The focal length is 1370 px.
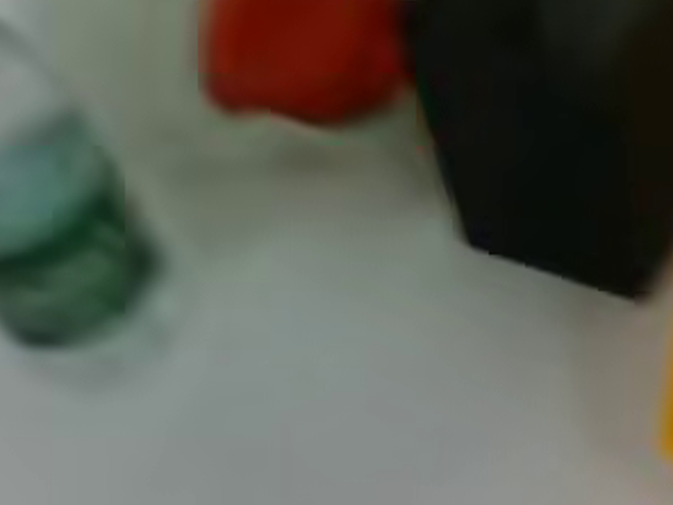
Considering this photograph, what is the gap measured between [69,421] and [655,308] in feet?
0.663

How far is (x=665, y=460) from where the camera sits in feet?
1.321

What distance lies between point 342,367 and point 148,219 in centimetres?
11.8

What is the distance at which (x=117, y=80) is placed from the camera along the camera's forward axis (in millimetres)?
552

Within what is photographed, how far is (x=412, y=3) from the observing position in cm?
40.1

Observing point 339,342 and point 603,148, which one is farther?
point 339,342

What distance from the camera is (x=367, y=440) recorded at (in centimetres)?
43.9

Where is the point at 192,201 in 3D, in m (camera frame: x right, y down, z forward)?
(-0.056, -0.020, 0.537)

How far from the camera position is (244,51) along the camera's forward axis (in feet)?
1.651

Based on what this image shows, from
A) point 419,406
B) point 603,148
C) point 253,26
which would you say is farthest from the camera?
point 253,26

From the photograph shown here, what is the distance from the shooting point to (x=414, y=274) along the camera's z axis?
1.569 feet

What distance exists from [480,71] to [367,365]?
0.385 feet

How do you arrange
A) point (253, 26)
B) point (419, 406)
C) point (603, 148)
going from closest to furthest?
point (603, 148), point (419, 406), point (253, 26)

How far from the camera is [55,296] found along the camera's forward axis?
0.438 metres

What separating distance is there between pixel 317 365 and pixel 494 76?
0.129 metres

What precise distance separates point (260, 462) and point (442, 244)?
10.0 centimetres

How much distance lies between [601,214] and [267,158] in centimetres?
15.4

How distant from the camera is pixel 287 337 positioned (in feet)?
1.565

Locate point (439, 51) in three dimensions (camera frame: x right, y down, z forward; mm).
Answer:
(30, -58, 392)

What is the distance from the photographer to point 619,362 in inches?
16.90

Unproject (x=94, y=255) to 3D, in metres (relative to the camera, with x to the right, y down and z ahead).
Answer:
(-0.075, 0.001, 0.435)

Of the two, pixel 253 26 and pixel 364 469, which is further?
pixel 253 26
